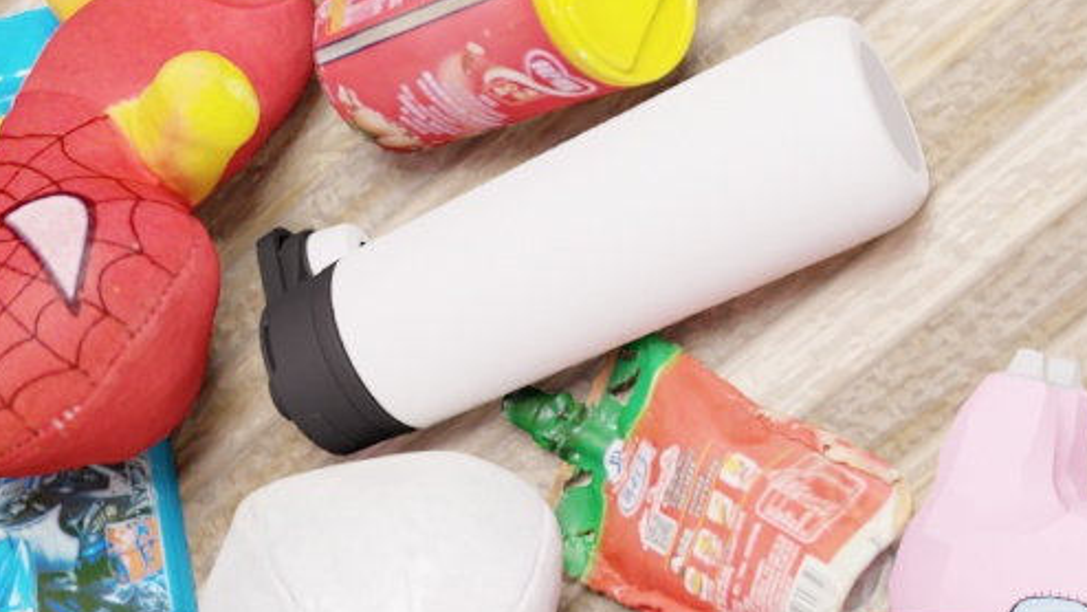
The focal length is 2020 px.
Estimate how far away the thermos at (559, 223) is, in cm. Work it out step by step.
Edge pixels: (267, 366), (910, 112)
Actual size parallel to the image plane ~ 22.8 cm
Apparent size = sqrt((910 - 267)**2 + (366 - 112)**2) = 691 px
Distance from the camera = focal length * actual size / apparent size = 2020 * 22.8 / 691 = 66.7 cm
